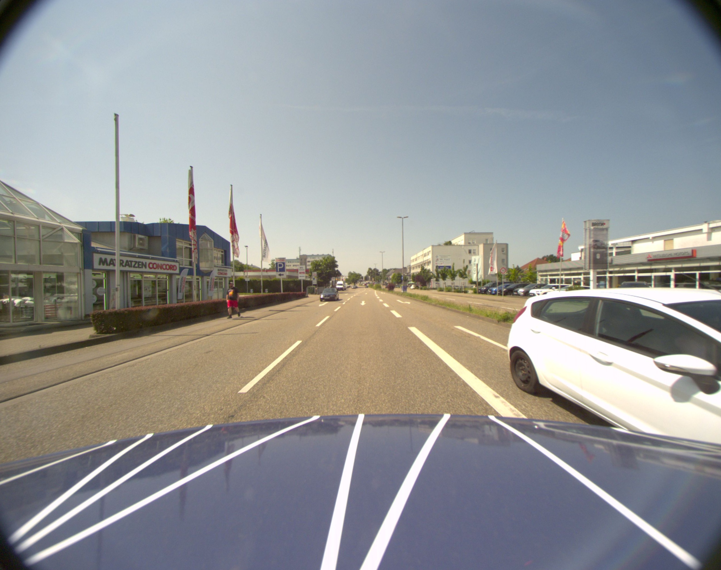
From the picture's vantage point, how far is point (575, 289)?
20.8 metres

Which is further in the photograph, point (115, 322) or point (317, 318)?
point (317, 318)

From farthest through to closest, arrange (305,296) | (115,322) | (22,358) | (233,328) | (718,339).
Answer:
1. (305,296)
2. (233,328)
3. (115,322)
4. (22,358)
5. (718,339)

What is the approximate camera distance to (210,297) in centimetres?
2582

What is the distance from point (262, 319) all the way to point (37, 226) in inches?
408

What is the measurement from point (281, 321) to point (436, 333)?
7.57m

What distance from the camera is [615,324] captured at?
256 cm

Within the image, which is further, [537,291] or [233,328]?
[537,291]

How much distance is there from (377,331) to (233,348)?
456cm

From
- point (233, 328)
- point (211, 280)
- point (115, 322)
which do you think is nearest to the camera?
point (115, 322)

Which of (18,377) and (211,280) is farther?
(211,280)

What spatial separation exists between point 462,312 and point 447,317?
88 cm

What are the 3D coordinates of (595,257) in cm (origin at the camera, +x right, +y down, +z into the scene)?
(1758, -227, 1909)

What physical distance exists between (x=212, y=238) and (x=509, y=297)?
32.0 metres

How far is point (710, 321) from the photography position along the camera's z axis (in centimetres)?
203

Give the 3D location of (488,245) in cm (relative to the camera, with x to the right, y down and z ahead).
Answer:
(3958, -1314, 7933)

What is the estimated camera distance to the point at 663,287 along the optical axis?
25.7 m

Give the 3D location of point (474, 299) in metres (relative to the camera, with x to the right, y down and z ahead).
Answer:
(12.57, 1.29, 28.23)

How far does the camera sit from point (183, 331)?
9.73 metres

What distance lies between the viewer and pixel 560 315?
3108 millimetres

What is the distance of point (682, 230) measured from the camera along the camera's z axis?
79.4ft

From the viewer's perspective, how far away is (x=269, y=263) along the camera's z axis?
66.6 ft

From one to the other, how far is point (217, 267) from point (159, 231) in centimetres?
753
